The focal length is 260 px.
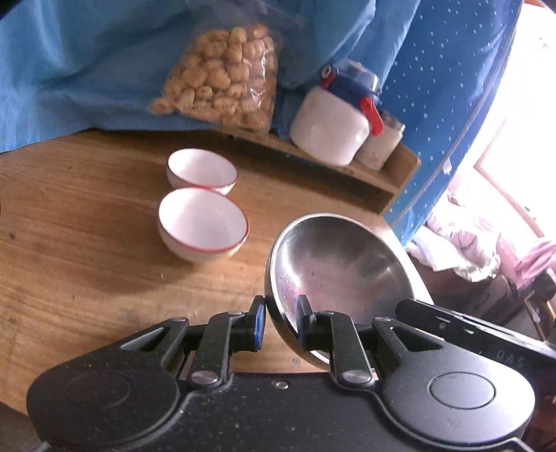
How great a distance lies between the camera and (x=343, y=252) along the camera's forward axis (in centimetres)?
19.8

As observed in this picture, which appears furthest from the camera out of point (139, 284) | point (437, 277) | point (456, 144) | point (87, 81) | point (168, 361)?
point (437, 277)

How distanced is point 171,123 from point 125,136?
99 mm

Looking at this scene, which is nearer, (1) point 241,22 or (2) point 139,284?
(2) point 139,284

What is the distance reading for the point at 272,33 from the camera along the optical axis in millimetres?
267

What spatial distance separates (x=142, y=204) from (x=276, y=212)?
17.2 cm

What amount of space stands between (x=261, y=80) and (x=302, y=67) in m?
0.075

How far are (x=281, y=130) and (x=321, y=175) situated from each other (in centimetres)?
16.3

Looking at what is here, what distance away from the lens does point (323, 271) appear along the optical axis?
19.1 centimetres

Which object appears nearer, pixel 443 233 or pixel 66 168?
pixel 66 168

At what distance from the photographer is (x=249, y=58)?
263mm

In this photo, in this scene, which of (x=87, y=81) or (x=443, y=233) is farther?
(x=443, y=233)

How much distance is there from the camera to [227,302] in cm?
21.5

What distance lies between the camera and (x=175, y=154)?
28.4 centimetres

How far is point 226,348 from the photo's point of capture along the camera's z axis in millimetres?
73

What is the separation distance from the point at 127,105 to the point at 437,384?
1.337 ft

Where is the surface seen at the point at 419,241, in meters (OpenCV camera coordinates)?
(0.695, 0.010, 1.170)

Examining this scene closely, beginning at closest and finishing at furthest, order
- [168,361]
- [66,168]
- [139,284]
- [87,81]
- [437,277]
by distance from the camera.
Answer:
[168,361]
[139,284]
[66,168]
[87,81]
[437,277]

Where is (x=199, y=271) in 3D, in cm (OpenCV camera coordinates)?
(-7.3, 2.9, 22.6)

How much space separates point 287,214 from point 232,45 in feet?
0.781

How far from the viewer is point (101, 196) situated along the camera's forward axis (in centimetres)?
23.2

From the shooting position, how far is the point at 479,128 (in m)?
0.428

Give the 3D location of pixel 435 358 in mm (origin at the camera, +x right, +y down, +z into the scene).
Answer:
(46, 36, 62)
